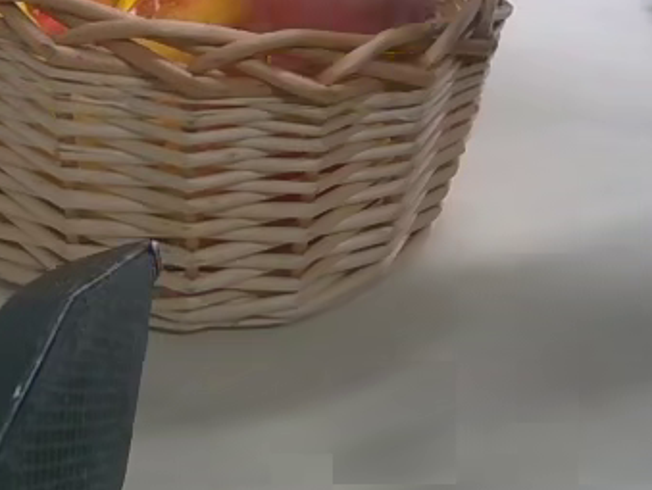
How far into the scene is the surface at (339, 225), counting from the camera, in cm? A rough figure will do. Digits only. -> 22
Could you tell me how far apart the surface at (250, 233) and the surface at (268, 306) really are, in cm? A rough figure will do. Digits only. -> 3
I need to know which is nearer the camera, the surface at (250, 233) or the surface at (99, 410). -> surface at (99, 410)
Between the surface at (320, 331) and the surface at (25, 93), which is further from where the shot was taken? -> surface at (320, 331)
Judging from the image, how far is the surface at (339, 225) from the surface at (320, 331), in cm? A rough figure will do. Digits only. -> 4
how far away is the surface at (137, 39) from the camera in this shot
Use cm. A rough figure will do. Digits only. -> 18
